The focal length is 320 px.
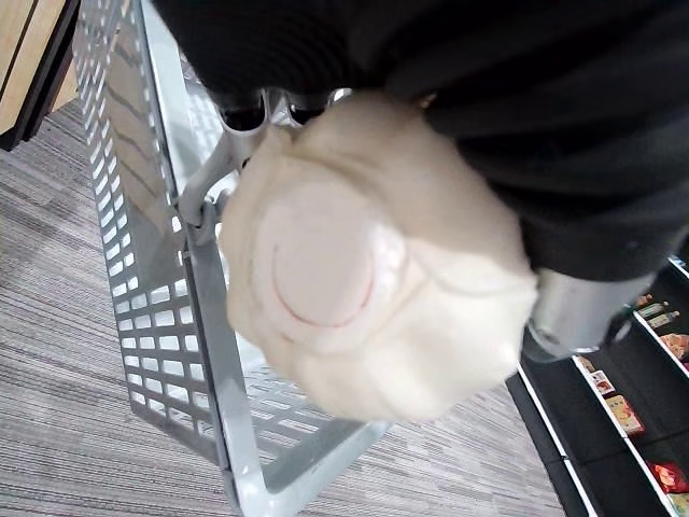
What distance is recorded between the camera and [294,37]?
0.066 m

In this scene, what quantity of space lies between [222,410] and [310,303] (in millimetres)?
118

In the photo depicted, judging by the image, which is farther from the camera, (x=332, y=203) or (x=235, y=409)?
(x=235, y=409)

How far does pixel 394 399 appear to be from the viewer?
0.243ft

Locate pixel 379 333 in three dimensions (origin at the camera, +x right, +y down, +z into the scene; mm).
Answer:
(6, 14, 72)

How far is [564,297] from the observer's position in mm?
72

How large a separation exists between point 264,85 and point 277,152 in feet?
0.063

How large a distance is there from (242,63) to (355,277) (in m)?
0.056

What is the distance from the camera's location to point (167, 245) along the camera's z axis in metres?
0.185

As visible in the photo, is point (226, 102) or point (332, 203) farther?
point (226, 102)

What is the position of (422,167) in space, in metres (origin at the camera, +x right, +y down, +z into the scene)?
(0.014, -0.021, 0.067)

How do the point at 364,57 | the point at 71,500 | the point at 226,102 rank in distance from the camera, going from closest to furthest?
the point at 364,57 < the point at 226,102 < the point at 71,500

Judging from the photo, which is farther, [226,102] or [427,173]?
[226,102]

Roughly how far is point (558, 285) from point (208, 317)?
152 millimetres

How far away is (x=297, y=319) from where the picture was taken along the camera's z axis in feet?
0.256

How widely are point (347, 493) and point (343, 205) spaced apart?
100.1 cm

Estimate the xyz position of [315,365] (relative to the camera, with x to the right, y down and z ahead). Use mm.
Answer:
(-9, 23, 78)

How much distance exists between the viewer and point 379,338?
0.237 ft

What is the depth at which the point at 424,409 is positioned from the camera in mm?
76

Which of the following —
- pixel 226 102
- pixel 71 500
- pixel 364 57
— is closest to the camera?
pixel 364 57

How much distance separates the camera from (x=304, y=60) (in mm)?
72

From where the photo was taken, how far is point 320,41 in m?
0.065
